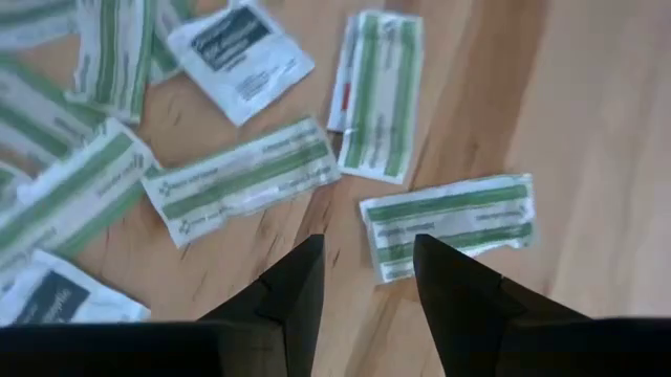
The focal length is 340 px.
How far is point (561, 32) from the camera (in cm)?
18.9
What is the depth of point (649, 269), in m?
0.182
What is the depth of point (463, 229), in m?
0.173
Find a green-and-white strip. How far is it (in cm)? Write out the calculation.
Position in the image: (451, 226)
Edges: (369, 243), (533, 203)
Size in the image = √((533 - 369)² + (243 - 203)²) = 169 px
Physical size ≈ 9.0 cm
Depth = focal length · physical size / size in the image = 340 · 9.0 / 169 = 18.1 cm
